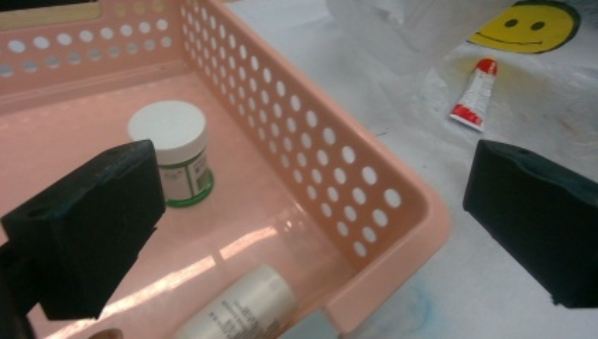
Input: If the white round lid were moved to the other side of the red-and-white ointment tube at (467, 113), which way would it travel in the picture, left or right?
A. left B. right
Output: B.
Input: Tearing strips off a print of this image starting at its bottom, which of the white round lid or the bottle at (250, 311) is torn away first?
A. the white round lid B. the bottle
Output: B.
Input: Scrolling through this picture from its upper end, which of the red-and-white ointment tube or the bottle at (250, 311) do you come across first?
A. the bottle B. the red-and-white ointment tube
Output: B.
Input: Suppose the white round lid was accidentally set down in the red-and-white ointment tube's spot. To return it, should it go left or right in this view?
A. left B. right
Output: A.
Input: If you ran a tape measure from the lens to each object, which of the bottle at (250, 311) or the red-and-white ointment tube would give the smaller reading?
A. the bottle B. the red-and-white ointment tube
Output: A.
